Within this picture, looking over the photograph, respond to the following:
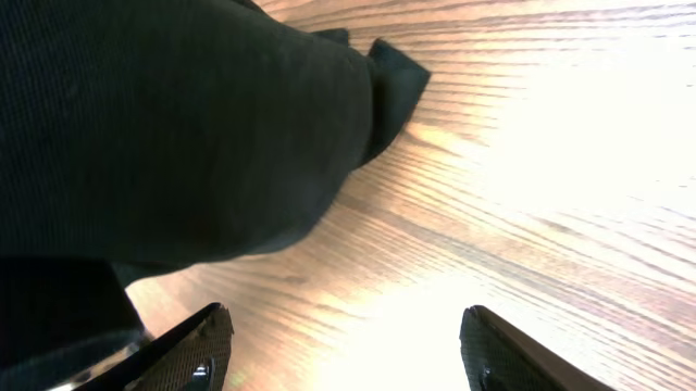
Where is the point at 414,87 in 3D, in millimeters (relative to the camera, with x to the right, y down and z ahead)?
(52, -80, 264)

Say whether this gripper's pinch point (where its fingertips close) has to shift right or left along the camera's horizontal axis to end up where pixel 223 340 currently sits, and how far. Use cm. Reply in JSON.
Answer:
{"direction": "left", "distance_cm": 3.1}

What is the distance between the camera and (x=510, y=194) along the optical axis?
0.773ft

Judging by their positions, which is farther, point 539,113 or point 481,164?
point 481,164

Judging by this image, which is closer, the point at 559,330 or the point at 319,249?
the point at 559,330

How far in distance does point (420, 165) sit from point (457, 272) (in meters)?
0.083

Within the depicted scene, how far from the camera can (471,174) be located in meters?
0.248

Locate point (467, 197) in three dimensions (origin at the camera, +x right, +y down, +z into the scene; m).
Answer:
(0.087, 0.002, 0.251)

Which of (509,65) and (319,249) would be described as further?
(319,249)

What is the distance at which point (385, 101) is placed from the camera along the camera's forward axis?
0.270 m

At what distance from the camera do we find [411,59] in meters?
0.266

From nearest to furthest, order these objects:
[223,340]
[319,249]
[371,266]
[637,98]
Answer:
[223,340] → [637,98] → [371,266] → [319,249]

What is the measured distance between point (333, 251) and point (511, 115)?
179 mm

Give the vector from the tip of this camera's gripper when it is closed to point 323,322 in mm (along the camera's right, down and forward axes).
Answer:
(-20, 84, 230)

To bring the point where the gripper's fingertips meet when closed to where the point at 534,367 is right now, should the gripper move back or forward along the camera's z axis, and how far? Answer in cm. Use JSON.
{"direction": "back", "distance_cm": 3.4}

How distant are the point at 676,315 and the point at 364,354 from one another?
8.36 inches

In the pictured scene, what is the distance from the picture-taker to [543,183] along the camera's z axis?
0.739ft

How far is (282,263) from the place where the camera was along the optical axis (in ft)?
1.142

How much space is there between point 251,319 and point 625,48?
15.09 inches

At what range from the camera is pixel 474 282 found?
25.1cm

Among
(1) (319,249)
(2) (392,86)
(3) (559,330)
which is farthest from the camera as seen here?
(1) (319,249)

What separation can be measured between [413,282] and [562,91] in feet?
0.547

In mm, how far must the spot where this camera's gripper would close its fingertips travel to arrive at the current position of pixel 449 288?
187

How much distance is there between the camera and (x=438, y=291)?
26.6cm

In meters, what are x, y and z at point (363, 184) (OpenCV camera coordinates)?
(0.016, -0.008, 0.295)

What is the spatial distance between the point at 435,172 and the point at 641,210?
12.2 cm

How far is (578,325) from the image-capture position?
0.219m
